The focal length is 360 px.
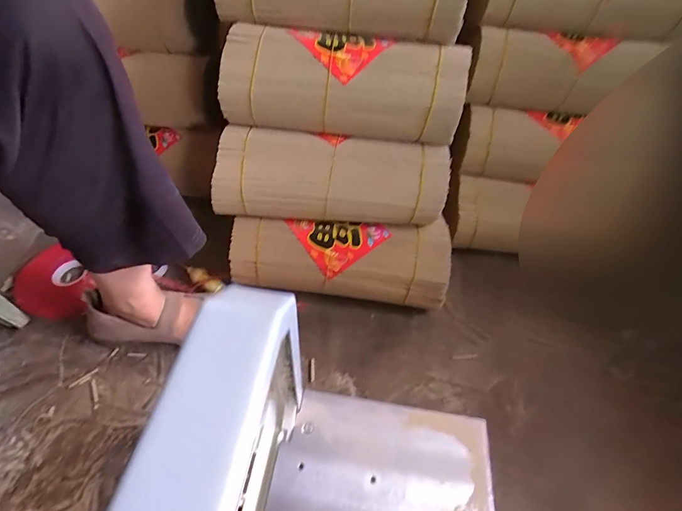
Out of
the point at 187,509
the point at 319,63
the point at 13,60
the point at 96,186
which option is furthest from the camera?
the point at 319,63

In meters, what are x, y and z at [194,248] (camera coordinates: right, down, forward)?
(-0.156, -0.007, 0.379)

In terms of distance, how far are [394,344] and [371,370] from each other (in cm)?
5.1

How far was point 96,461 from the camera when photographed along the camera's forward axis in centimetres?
42.6

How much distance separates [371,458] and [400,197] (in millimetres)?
314

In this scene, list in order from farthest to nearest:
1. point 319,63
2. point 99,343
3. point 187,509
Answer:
point 99,343 → point 319,63 → point 187,509

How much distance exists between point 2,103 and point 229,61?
0.301m

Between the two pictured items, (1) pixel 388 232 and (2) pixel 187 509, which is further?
(1) pixel 388 232

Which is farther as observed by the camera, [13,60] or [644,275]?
[644,275]

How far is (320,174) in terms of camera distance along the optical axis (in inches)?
19.13

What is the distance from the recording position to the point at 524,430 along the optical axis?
0.462 metres

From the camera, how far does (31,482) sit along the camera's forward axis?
0.410 m

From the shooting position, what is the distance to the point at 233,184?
0.476m

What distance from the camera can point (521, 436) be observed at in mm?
458

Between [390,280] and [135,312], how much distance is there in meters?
0.339

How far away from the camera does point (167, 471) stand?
112 mm

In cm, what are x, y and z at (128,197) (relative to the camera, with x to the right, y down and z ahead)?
(-18.3, -5.0, 30.5)

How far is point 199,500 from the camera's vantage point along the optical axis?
0.109 m

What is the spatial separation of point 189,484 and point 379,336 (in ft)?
1.440

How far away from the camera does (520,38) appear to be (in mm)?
574

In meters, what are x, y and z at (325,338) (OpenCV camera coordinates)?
(-0.023, 0.126, 0.535)

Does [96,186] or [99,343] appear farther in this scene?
[99,343]

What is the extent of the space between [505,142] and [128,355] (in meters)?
0.698
